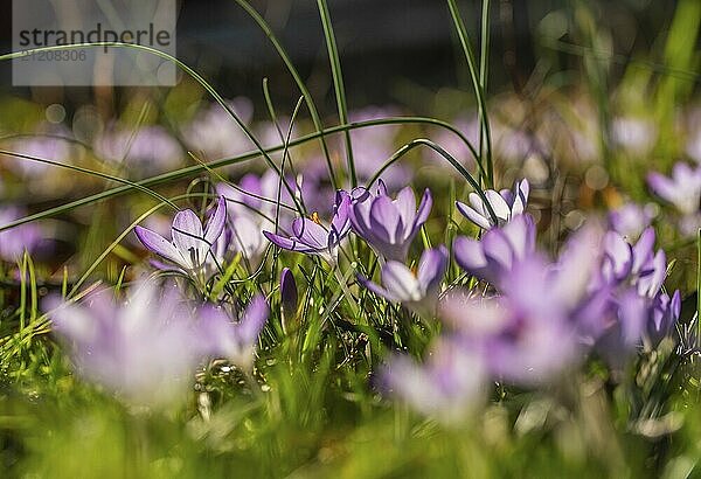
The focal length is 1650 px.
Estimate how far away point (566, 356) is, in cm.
66.2
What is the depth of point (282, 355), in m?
0.829
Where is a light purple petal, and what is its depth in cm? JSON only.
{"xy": [287, 243], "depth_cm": 83.4}
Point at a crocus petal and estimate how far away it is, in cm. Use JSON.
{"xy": [189, 237], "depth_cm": 86.5}
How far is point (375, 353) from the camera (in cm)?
85.0
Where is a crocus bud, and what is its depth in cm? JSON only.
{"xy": [287, 296], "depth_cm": 85.9}
